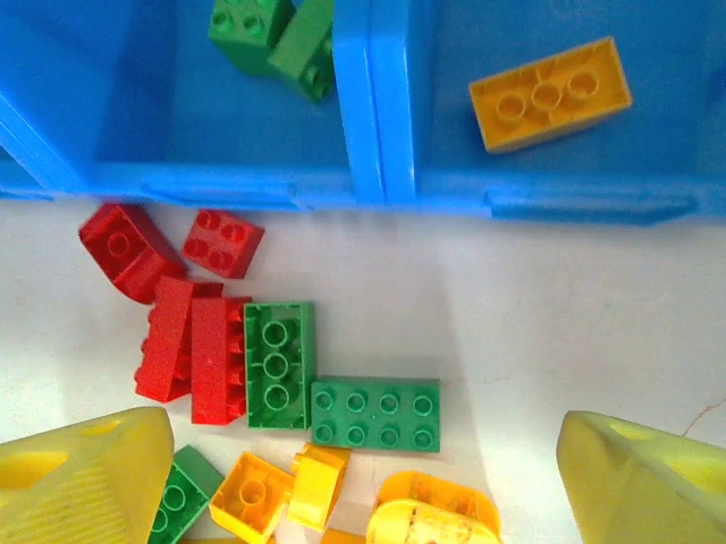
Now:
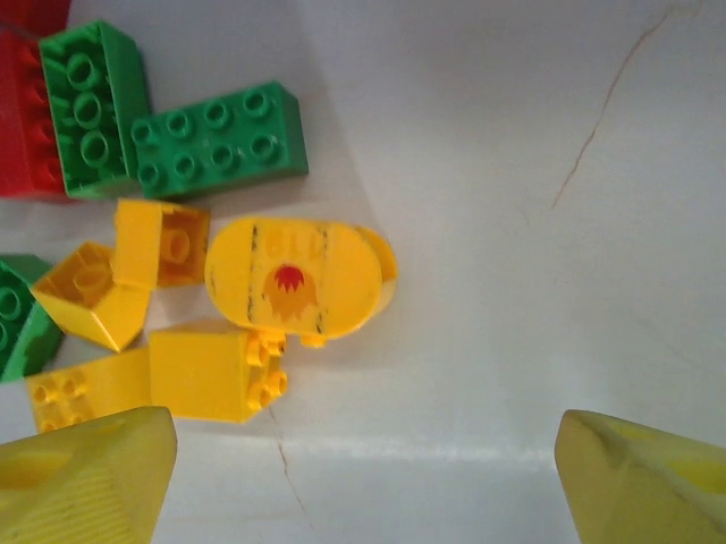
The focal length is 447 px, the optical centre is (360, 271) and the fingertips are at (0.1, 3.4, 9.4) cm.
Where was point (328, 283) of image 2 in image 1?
out of view
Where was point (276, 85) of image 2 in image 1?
[436, 390]
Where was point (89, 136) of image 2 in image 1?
[272, 384]
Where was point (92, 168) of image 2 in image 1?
[272, 410]
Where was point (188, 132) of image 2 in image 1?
[363, 409]
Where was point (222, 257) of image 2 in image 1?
[384, 524]
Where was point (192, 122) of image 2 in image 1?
[366, 402]
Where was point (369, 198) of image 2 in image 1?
[485, 470]
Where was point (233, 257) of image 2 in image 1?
[393, 527]
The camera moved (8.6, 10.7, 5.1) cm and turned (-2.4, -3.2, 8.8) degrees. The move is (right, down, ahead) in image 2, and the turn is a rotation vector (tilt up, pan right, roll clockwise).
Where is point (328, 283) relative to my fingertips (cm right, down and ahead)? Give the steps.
Same point in image 1: out of view, so can't triangulate
Estimated depth ≈ 14.4 cm
Right of the camera = (x − centre x) × depth / focal length = (328 − 360) × 14.4 / 447 = -1.0 cm
Down from the camera = (y − centre y) × depth / focal length = (283 − 271) × 14.4 / 447 = 0.4 cm
From the fingertips = (right, down, depth) − fingertips = (-1.0, 0.4, 14.4) − (0.1, 3.4, 9.4) = (-1.1, -3.0, 5.0) cm
Would closing now pinch that exact spot? no
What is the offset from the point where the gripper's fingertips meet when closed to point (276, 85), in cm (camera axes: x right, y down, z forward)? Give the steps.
Same point in image 1: (436, 390)
Lens distortion: small
Corrected for the turn = (436, 390) rotated by (2.4, 3.2, -8.8) degrees = (477, 357)
Disparity in y = 357 − 85 = 272 px
Pixels from centre = 357 − 271 = 86 px
Depth = (focal length × move down − pixels from centre × move ahead) / disparity = (447 × 10.7 − 86 × 5.1) / 272 = (4782.9 − 438.6) / 272 = 4344.3 / 272 = 16.0 cm
Right of the camera = (x − centre x) × depth / focal length = (276 − 360) × 16.0 / 447 = -3.0 cm
Down from the camera = (y − centre y) × depth / focal length = (85 − 271) × 16.0 / 447 = -6.7 cm
From the fingertips = (right, down, depth) − fingertips = (-3.0, -6.7, 16.0) − (0.1, 3.4, 9.4) = (-3.1, -10.1, 6.6) cm
Would closing now pinch that exact spot? no
